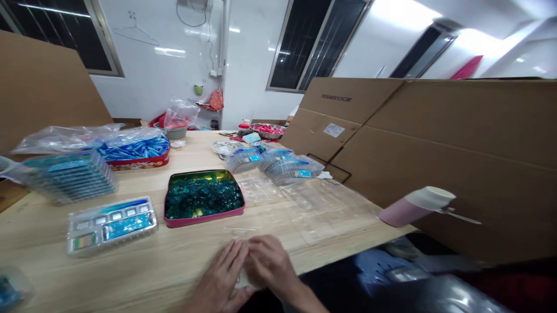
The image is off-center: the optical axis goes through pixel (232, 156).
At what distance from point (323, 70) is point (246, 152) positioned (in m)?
2.859

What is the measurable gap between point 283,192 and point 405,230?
41.8 cm

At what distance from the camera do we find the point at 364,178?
57.6cm

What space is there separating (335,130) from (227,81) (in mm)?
1455

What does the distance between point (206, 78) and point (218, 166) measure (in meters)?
1.667

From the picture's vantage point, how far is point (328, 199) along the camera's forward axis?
548mm

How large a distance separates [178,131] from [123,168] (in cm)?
46.9

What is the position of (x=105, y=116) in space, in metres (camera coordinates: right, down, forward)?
(-0.878, -0.366, 0.938)

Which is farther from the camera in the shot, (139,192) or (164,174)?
(164,174)

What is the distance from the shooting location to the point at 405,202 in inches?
17.12

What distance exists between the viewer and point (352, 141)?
0.598 metres

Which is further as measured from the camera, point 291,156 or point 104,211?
point 291,156

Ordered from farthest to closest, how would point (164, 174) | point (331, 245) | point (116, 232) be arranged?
point (164, 174) → point (331, 245) → point (116, 232)

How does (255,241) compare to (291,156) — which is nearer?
(255,241)

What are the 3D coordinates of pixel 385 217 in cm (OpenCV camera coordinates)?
(54.8, 28.7, 48.3)

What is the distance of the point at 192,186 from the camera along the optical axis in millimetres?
501

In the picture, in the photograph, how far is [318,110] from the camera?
0.721 m

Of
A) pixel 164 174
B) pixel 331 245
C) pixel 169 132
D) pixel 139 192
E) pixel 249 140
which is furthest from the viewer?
pixel 249 140

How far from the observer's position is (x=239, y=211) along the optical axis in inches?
17.04

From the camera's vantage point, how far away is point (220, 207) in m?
0.426

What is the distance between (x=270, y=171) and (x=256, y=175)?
0.074 metres

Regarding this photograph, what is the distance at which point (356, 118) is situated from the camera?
0.575 meters

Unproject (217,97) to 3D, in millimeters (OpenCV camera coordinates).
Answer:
(-183, -958, 1674)
